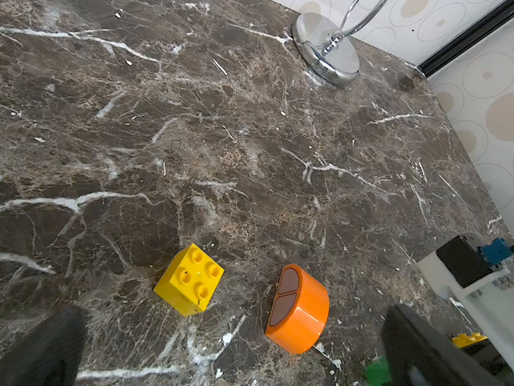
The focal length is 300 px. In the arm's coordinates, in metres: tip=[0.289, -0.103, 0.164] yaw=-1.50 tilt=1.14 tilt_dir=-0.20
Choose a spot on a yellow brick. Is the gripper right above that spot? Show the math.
Yellow brick: pixel (188, 282)
Spot straight below the gripper: (119, 348)
Gap right in the picture ≈ 0.030 m
Gap up in the picture ≈ 0.035 m
Picture right, in the arm's axes = (cos(yaw), sin(yaw)) = (cos(-1.50), sin(-1.50)) = (0.071, -0.997)
Picture up, in the arm's axes = (-sin(yaw), cos(yaw)) = (0.997, 0.071)
Move = gap right * picture right + gap up * picture up = 0.030 * (0.071, -0.997) + 0.035 * (0.997, 0.071) = (0.037, -0.027) m
Target = tip + move = (0.289, -0.103) + (0.037, -0.027) = (0.326, -0.130) m
Distance to move = sqrt(0.037^2 + (-0.027)^2) = 0.046 m
Lined up (within 0.02 m)? 0.046 >= 0.02, so no
